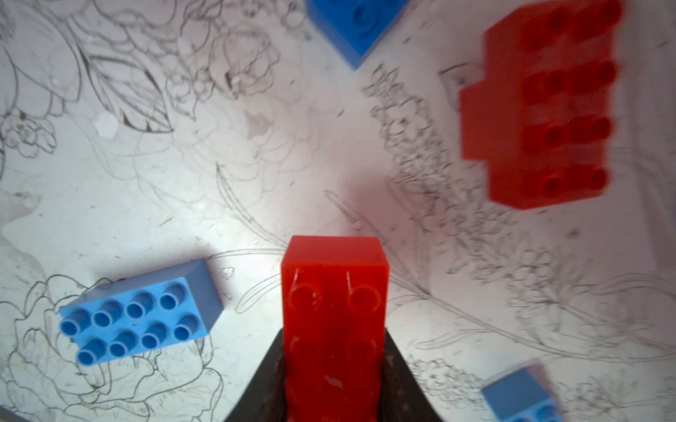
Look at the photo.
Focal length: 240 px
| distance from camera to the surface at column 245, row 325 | 13.8 centimeters. |
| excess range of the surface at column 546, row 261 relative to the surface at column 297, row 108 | 2.2 centimeters. |
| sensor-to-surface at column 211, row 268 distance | 13.0 centimeters. |
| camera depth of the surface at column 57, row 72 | 10.7 centimeters. |
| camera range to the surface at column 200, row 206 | 12.2 centimeters. |
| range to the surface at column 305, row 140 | 11.7 centimeters. |
